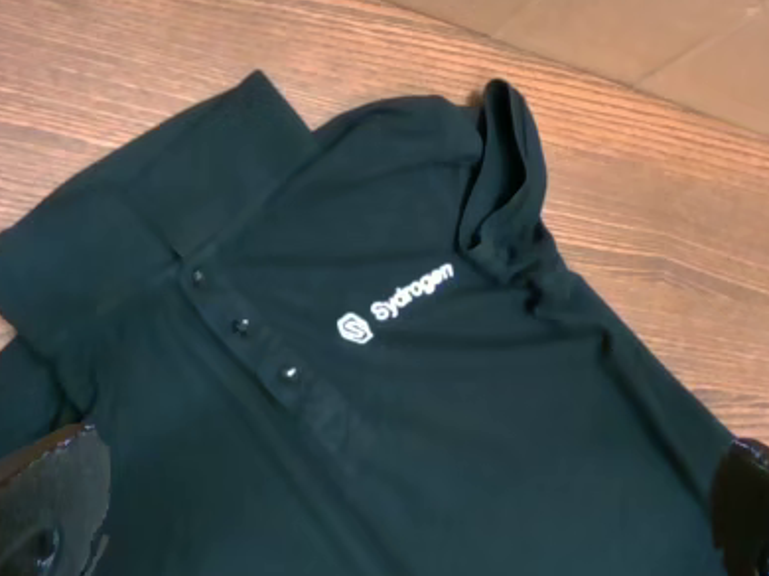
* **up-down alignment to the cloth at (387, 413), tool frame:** Down by 8.0 inches.
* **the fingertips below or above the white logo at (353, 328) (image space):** Below.
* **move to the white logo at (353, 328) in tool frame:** Left by 1.5 inches / down by 6.2 inches / forward by 10.5 inches.
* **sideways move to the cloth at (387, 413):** Left by 0.7 inches.
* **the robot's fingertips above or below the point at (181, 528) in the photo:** Above.
